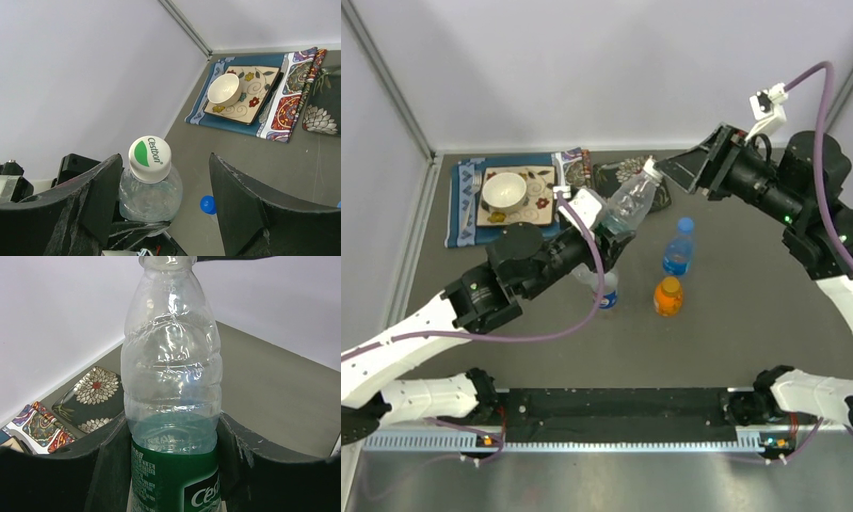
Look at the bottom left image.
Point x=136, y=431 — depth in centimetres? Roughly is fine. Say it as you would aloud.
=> Ten centimetres.
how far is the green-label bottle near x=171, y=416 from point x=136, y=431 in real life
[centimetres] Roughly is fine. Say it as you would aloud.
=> Two centimetres.
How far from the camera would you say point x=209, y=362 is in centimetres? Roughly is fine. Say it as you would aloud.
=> Ten centimetres.
